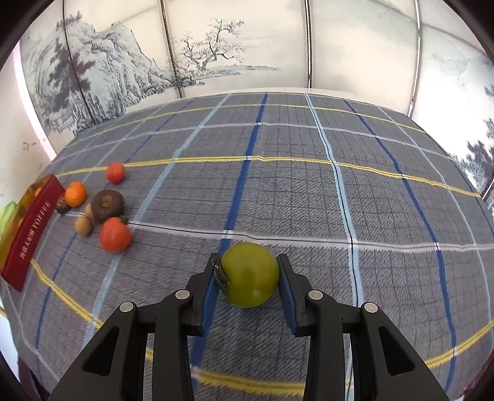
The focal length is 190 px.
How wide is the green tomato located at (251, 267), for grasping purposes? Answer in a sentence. Edge to edge, the green tomato located at (251, 267) spans 28 mm.
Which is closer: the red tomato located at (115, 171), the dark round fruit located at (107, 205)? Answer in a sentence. The red tomato located at (115, 171) and the dark round fruit located at (107, 205) differ in depth, and the closer of them is the dark round fruit.
